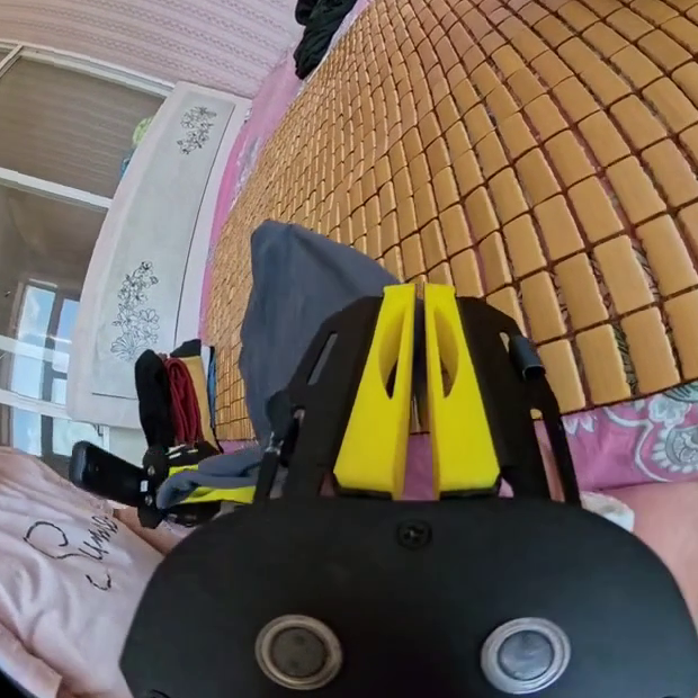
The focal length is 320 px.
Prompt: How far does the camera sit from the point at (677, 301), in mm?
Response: 90 mm

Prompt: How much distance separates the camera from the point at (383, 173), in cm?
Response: 29.9 cm

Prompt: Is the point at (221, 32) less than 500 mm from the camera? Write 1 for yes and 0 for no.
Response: 0

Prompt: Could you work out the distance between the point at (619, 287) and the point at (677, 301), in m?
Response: 0.030 m

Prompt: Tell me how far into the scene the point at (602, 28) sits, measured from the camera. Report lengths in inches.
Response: 3.6 in

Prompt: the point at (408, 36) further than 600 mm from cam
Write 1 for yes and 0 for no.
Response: 0

